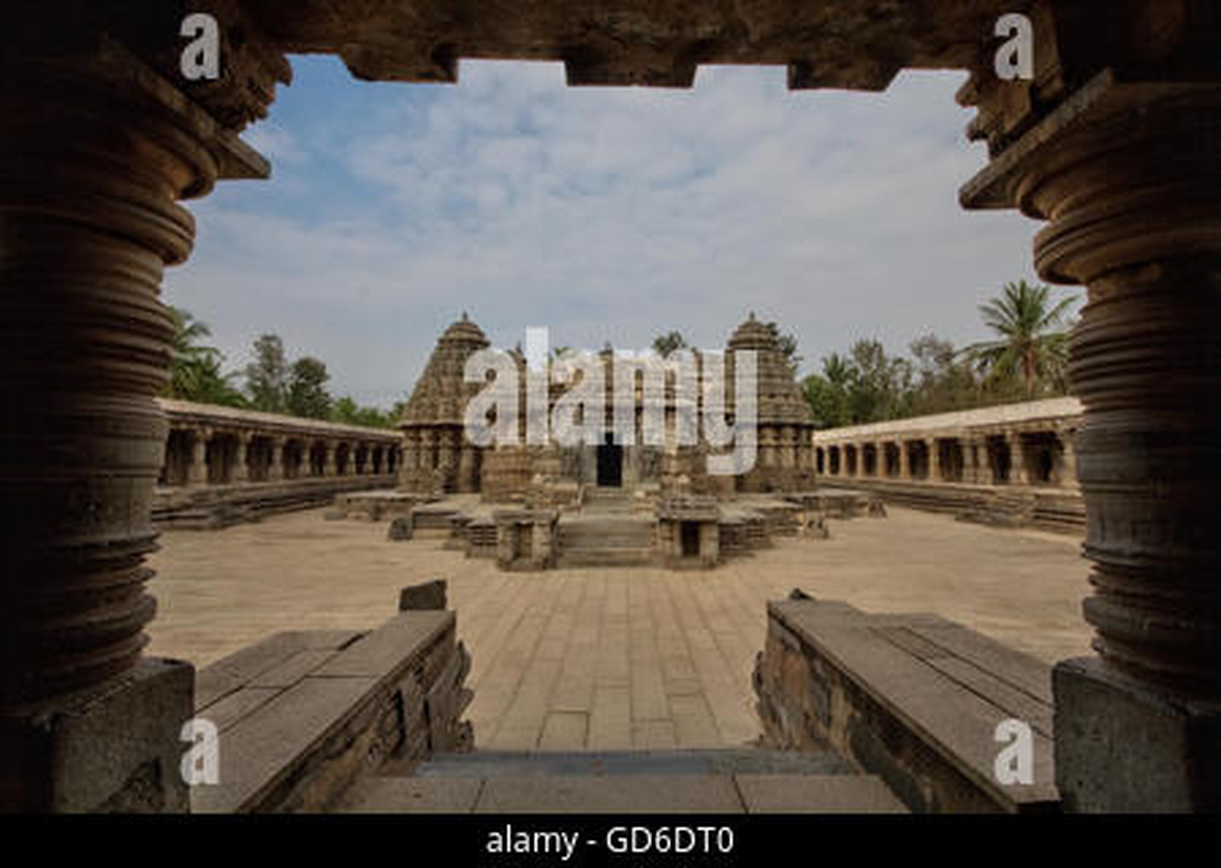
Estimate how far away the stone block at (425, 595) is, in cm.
389.3
